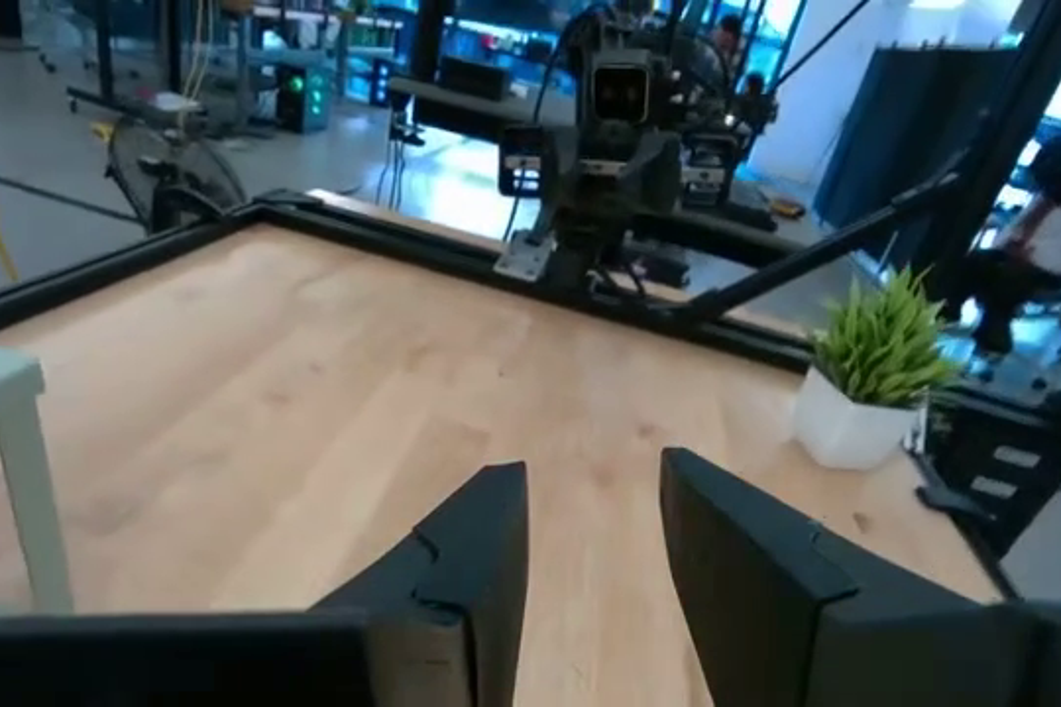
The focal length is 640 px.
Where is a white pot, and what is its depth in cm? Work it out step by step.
Position in the image: (847, 417)
Opposite edges: (792, 406), (899, 445)
Apparent span = sqrt((899 - 792)^2 + (445 - 406)^2) = 114 px
True span: about 9.5 cm
Depth = focal length * true span / apparent span = 640 * 9.5 / 114 = 53.3 cm
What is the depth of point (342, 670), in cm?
3.6
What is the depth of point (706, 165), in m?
0.492
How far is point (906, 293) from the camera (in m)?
0.500
